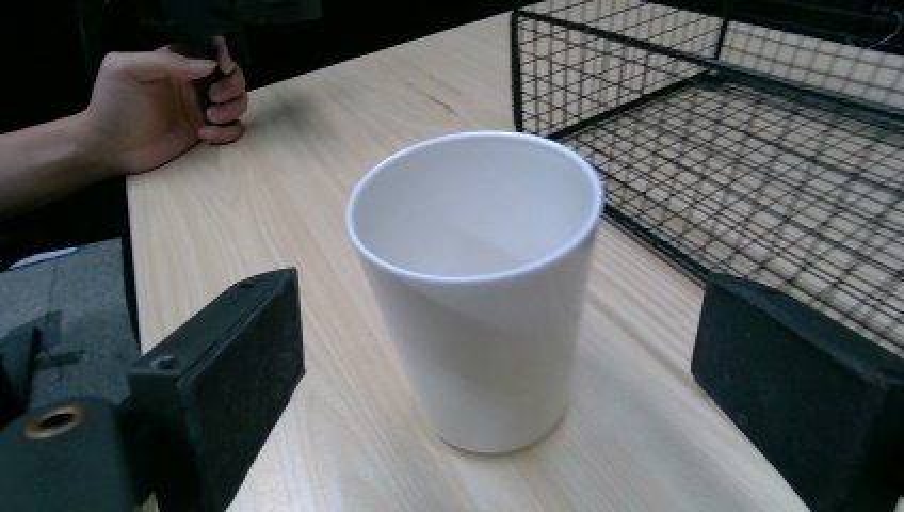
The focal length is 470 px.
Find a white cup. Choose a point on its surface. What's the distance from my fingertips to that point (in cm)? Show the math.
Where the fingertips would meet: at (487, 282), depth ~ 11.2 cm
White cup: at (480, 289), depth ~ 11.1 cm
Ahead = object depth - fingertip depth = 11.1 - 11.2 = -0.1 cm
Right of the fingertips ~ -0.2 cm
Down from the fingertips ~ 0.1 cm
Total distance = sqrt(ahead**2 + right**2 + down**2) = sqrt((-0.1)**2 + (-0.2)**2 + 0.1**2) = 0.2 cm
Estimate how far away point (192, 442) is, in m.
0.061
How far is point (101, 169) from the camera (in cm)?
36.5
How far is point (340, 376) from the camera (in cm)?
21.5
